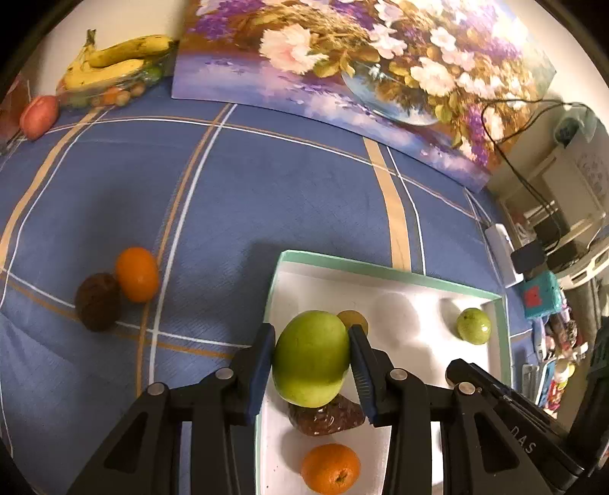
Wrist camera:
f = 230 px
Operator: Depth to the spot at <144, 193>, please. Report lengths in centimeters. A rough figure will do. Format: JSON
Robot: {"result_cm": 16}
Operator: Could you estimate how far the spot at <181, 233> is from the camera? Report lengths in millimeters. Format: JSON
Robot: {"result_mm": 159}
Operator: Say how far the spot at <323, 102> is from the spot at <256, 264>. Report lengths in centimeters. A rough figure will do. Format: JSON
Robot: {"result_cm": 25}
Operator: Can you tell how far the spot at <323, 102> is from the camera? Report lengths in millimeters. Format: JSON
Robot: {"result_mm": 259}
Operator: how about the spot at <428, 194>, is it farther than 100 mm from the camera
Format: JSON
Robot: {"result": true}
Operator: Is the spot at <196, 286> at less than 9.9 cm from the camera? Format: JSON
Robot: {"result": false}
